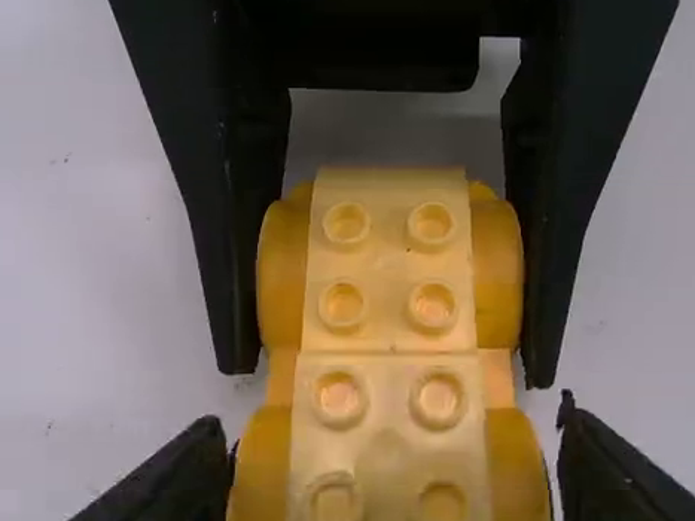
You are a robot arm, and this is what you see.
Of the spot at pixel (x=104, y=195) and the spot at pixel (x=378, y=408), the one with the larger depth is the spot at pixel (x=104, y=195).
